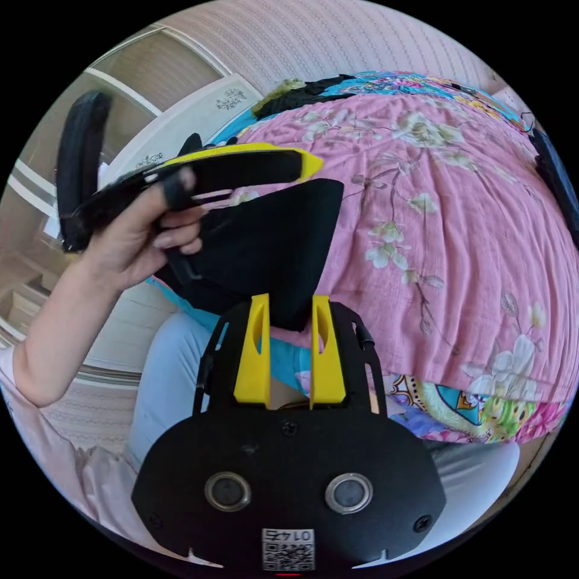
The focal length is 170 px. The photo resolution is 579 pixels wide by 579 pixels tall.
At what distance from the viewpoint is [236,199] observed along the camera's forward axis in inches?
11.65

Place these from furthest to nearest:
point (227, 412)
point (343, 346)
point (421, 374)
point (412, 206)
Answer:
point (412, 206), point (421, 374), point (343, 346), point (227, 412)

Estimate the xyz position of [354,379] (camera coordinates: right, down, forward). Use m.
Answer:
(0.027, 0.036, 0.063)

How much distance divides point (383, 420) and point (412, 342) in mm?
96

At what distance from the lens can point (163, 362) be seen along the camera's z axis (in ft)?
0.758

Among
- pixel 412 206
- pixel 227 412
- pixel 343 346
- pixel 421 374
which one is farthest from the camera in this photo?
pixel 412 206

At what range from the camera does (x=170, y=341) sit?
0.866 feet

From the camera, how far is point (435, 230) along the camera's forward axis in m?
0.124

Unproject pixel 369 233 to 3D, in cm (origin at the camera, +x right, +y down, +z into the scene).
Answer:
(8.2, -6.3, 15.7)

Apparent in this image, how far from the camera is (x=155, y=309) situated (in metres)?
0.987

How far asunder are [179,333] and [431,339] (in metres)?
0.378

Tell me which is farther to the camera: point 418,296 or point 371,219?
point 371,219

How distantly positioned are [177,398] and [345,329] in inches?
10.81

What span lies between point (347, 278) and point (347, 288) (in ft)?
0.035

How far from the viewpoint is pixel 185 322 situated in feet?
1.004

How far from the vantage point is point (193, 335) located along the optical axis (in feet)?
0.974

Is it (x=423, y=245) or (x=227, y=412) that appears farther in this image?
(x=423, y=245)

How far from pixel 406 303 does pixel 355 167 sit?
0.208m

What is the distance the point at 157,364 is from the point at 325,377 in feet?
1.021

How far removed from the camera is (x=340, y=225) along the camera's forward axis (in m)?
0.174

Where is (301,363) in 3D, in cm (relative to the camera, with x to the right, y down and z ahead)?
(1.1, 7.3, 17.0)

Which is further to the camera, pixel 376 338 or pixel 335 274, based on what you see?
pixel 335 274

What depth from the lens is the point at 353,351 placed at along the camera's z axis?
75 mm
